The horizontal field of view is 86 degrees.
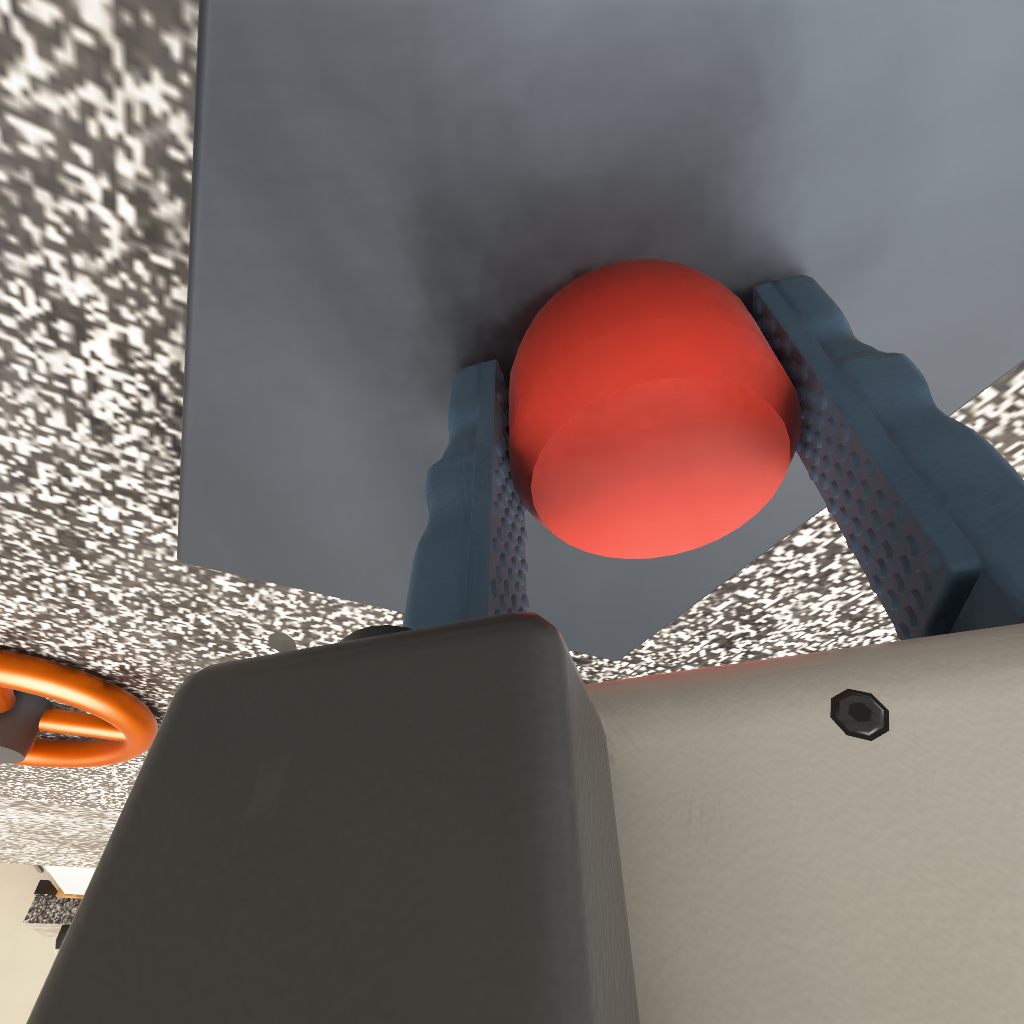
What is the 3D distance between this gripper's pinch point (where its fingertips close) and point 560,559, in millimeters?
70

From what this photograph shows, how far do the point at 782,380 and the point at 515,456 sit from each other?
1.90 inches

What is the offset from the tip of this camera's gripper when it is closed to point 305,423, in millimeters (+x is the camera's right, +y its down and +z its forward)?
(-54, 6, 7)

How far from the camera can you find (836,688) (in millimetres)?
48

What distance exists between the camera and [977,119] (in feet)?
0.305

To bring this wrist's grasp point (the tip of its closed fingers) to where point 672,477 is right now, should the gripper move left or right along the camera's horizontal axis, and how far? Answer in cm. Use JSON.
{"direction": "right", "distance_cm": 2.9}

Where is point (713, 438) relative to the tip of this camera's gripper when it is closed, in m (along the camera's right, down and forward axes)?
(0.035, 0.016, -0.039)

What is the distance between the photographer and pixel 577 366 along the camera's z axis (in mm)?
91

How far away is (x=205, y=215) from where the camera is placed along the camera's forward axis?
0.103m

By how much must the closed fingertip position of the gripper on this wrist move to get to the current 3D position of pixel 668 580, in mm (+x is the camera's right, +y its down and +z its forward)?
(56, 53, 62)

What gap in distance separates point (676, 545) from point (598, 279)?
57mm

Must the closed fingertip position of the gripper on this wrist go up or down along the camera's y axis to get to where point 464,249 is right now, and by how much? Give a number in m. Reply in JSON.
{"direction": "up", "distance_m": 0.023}

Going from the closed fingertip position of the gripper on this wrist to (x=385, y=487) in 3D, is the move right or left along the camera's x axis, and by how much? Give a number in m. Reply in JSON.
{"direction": "left", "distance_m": 0.037}

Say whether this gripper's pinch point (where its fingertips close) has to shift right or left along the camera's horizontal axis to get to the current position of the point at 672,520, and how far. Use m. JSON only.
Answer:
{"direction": "right", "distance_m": 0.032}

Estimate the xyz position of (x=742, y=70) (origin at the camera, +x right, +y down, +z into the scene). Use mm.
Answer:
(37, -71, 88)

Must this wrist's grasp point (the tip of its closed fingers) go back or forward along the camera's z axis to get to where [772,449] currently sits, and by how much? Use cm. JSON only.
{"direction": "back", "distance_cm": 3.6}

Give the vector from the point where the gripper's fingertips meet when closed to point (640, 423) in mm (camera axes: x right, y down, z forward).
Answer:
(21, 14, -42)

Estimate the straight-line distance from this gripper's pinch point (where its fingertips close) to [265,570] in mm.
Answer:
113

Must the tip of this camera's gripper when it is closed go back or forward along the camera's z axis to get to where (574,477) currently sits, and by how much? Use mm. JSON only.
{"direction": "back", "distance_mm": 32}

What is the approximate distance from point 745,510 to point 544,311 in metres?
0.057
